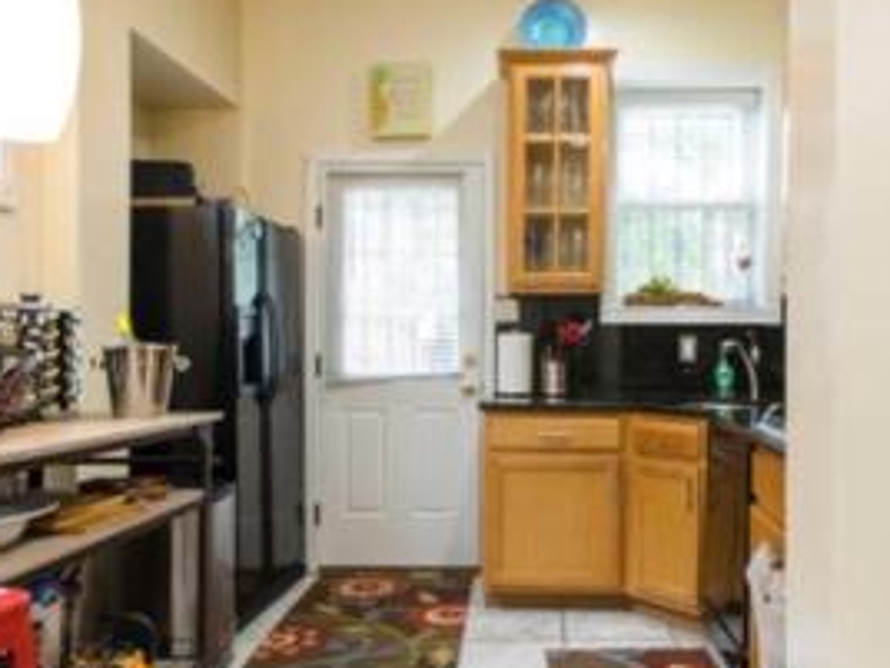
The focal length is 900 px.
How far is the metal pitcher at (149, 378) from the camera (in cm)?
258.4
